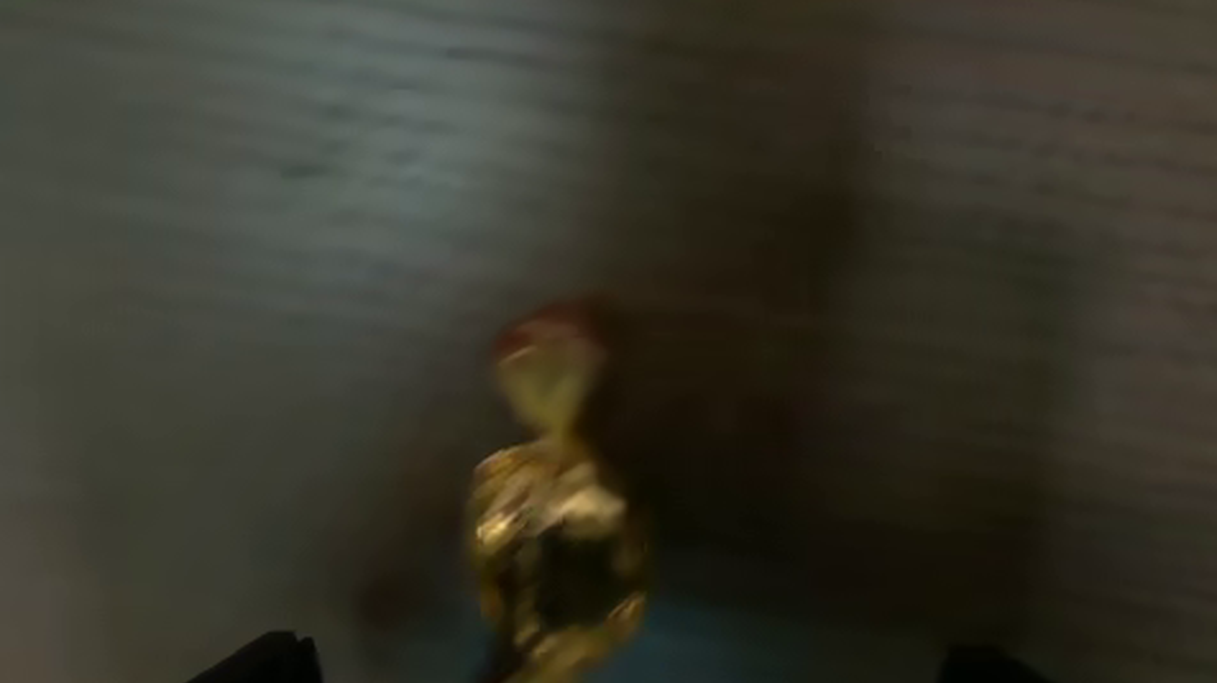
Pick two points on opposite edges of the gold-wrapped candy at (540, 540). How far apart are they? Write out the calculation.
Physical size ≈ 2.1 cm
Edges: (465, 539), (647, 543)
Size in the image = sqrt((647 - 465)^2 + (543 - 539)^2) = 182 px
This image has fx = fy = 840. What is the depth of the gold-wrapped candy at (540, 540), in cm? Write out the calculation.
Distance = focal length * physical size / size in the image = 840 * 2.1 / 182 = 9.7 cm
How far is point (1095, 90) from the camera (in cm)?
9.2
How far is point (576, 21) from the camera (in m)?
0.09
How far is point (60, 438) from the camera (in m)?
0.11
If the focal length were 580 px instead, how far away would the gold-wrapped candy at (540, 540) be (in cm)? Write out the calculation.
Distance = focal length * physical size / size in the image = 580 * 2.1 / 182 = 6.7 cm
